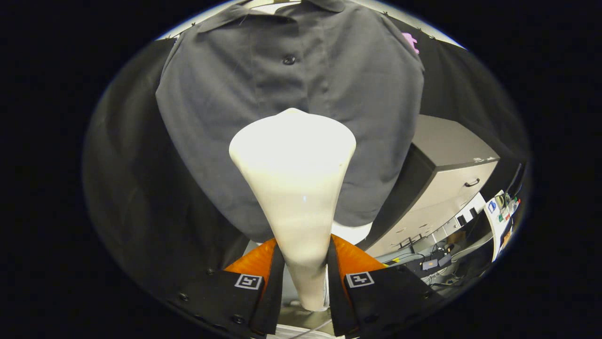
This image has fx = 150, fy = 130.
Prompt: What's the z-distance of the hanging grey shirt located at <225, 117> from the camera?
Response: 18.7 cm.

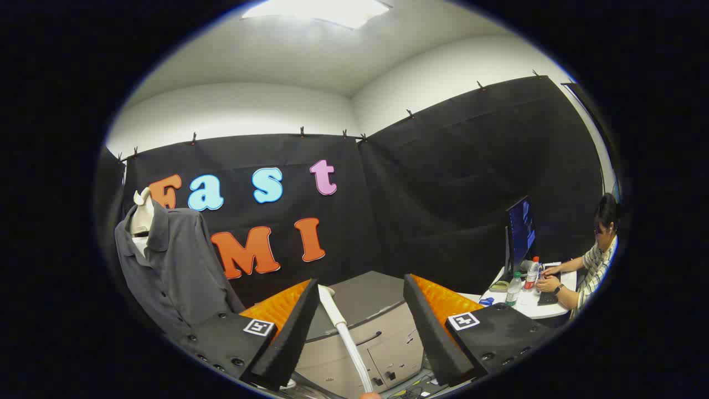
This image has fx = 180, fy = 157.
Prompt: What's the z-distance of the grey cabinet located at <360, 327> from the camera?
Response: 37.5 cm.

